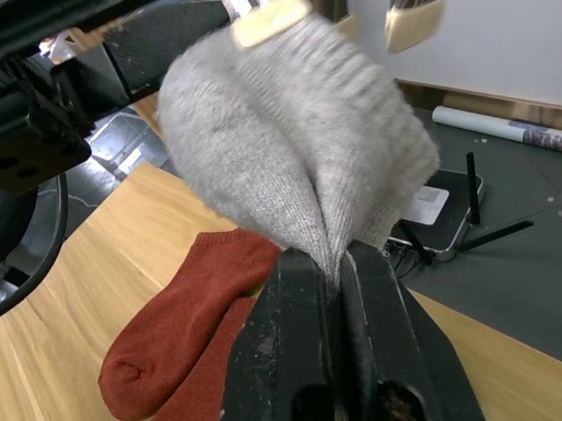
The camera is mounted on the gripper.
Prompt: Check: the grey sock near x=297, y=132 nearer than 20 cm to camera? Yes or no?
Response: Yes.

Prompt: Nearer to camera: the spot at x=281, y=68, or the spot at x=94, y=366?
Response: The spot at x=281, y=68.

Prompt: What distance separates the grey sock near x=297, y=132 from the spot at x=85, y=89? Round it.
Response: 9 cm.

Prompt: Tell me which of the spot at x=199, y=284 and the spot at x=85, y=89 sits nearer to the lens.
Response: The spot at x=85, y=89.

